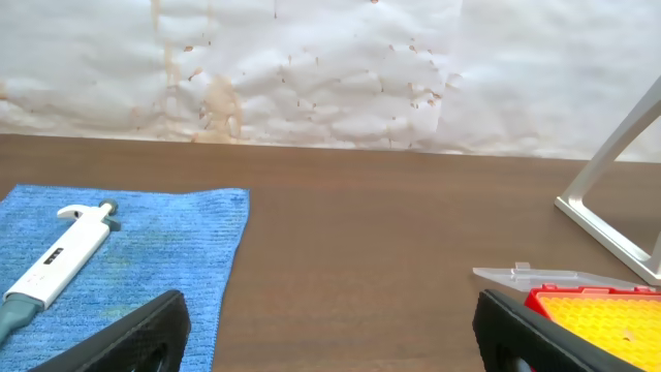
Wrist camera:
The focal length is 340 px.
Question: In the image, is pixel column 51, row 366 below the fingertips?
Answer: yes

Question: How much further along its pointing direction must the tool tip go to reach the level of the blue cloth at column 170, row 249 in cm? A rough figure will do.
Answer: 20

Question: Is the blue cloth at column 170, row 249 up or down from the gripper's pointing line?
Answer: down

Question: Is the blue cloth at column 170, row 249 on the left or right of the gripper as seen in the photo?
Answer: left

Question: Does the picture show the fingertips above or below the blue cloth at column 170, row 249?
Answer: below

